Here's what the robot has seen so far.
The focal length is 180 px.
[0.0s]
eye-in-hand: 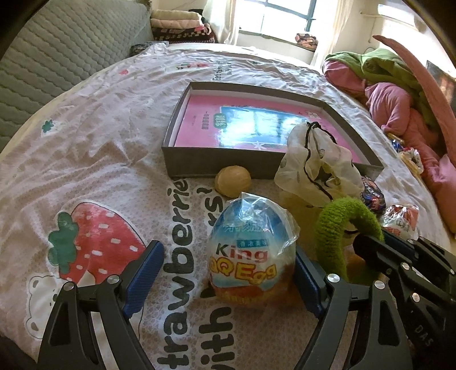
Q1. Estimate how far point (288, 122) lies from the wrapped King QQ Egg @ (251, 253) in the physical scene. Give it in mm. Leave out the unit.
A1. 259

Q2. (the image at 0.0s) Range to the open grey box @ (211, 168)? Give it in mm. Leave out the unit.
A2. 169

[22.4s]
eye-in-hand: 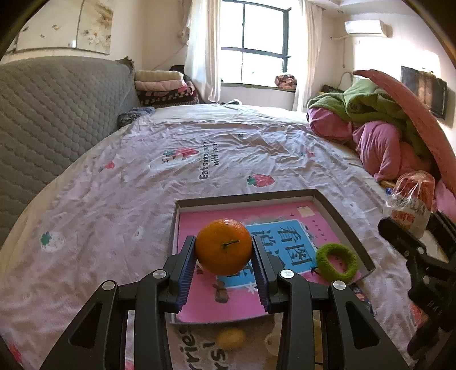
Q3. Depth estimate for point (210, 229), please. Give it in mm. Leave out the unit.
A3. 108

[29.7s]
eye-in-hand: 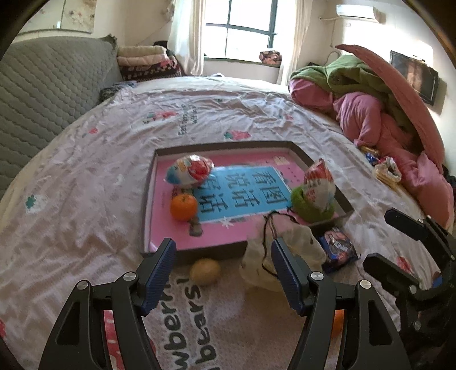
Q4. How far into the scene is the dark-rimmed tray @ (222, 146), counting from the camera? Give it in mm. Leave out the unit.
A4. 349

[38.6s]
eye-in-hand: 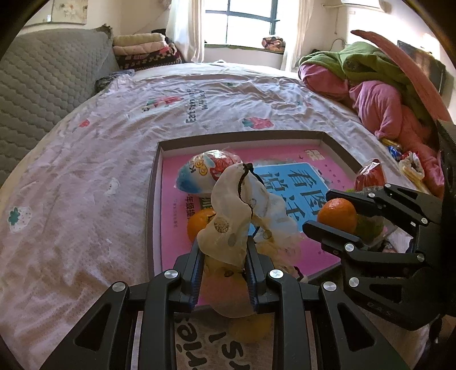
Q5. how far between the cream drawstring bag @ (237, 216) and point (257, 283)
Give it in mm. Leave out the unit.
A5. 38

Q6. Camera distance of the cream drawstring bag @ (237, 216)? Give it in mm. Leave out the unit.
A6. 96

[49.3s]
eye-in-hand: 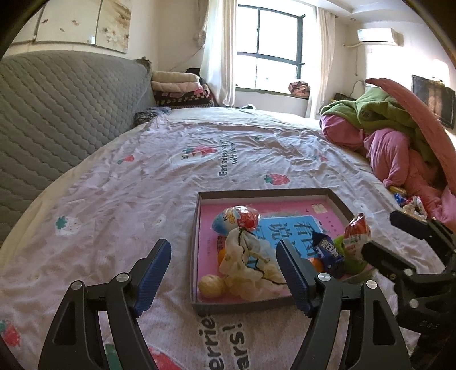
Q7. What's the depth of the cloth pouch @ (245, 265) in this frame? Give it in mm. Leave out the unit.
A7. 191

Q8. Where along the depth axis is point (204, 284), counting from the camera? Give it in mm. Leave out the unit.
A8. 187

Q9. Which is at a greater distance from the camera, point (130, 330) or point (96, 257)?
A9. point (96, 257)

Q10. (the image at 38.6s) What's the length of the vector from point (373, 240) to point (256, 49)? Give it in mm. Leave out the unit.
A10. 2959

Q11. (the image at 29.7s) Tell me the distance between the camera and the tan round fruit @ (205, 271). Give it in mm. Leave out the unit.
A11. 165

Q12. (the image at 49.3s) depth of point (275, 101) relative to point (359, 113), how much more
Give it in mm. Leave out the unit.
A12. 1865

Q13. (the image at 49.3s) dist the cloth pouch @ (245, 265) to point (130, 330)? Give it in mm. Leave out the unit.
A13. 163

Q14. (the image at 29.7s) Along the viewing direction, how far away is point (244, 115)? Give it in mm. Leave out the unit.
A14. 556

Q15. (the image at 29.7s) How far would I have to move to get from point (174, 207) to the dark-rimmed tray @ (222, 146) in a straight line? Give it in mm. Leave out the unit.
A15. 183

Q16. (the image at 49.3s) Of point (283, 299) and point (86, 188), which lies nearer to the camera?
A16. point (283, 299)

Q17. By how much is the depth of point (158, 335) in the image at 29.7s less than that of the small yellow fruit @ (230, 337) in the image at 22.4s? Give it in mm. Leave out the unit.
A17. 23

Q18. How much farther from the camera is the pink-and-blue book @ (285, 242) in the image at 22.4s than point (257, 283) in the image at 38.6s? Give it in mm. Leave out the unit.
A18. 203

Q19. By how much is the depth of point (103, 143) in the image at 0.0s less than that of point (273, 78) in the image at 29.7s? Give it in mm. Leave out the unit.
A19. 2269

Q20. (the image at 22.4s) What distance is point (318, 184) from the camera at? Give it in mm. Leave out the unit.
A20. 433

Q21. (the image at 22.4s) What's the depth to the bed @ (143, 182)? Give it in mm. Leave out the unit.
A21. 403

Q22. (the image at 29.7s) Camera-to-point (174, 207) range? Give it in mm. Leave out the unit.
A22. 220

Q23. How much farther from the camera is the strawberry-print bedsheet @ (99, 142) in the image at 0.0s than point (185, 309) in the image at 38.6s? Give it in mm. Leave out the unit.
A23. 122

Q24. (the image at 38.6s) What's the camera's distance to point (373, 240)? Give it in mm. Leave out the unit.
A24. 151

